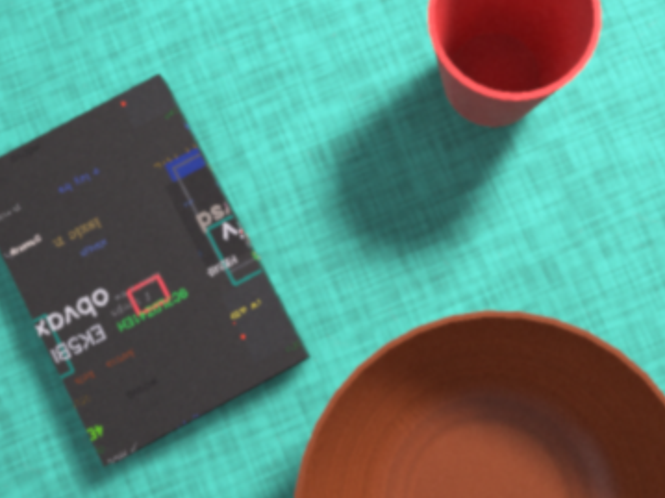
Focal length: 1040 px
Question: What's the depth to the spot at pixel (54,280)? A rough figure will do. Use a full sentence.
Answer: The distance from the camera to the spot at pixel (54,280) is 56 cm.

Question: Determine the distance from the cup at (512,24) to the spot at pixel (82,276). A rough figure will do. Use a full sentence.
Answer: The straight-line distance between the cup at (512,24) and the spot at pixel (82,276) is 27 cm.

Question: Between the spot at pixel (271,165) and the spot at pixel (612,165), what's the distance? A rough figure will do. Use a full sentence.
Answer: The spot at pixel (271,165) and the spot at pixel (612,165) are 19 cm apart.

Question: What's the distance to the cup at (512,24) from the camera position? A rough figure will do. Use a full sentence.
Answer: The cup at (512,24) has a depth from the camera of 57 cm.

